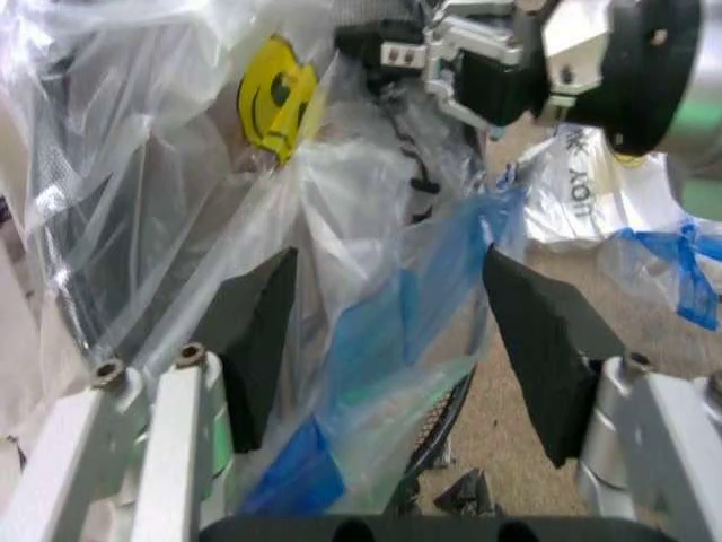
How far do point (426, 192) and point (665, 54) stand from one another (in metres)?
0.129

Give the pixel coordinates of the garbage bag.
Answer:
(384, 340)

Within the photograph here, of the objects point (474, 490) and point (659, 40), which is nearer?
point (659, 40)

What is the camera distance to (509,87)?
0.191 metres

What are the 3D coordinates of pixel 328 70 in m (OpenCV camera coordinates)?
(-0.020, -0.100, 0.241)

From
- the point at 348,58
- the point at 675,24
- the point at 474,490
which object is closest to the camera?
the point at 675,24

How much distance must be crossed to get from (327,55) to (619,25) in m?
0.163

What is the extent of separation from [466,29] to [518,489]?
0.371 m

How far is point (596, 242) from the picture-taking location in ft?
1.969

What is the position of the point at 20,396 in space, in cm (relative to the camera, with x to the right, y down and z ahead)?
(-26.3, 7.1, 28.2)

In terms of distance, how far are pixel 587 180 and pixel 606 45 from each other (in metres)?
0.536

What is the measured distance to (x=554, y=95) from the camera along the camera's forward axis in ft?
0.647

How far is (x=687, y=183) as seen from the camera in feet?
0.714

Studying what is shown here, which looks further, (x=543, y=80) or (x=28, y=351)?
(x=28, y=351)

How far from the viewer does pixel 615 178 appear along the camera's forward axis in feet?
2.040

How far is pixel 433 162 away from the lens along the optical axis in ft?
0.798

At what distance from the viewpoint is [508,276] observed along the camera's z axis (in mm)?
121

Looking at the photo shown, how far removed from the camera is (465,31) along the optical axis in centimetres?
19.9
